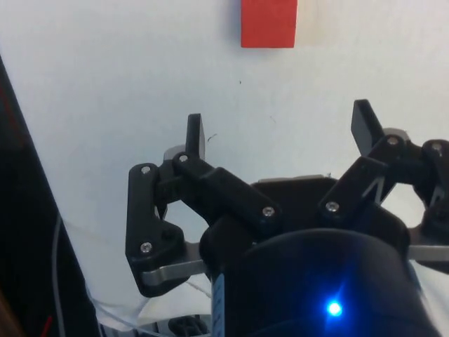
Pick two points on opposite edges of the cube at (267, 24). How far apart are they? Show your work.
Real size ≈ 4.8 cm
Opposite edges: (240, 24), (296, 24)
Size in the image = 296 − 240 = 56 px
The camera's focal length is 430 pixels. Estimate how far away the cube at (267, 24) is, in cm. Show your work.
Depth = focal length × real size ÷ size in the image = 430 × 4.8 ÷ 56 = 36.9 cm
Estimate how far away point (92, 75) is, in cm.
48.3
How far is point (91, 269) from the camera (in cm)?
70.2
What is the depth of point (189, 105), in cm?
49.4
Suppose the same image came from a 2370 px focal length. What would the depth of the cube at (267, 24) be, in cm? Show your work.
Depth = focal length × real size ÷ size in the image = 2370 × 4.8 ÷ 56 = 203.1 cm
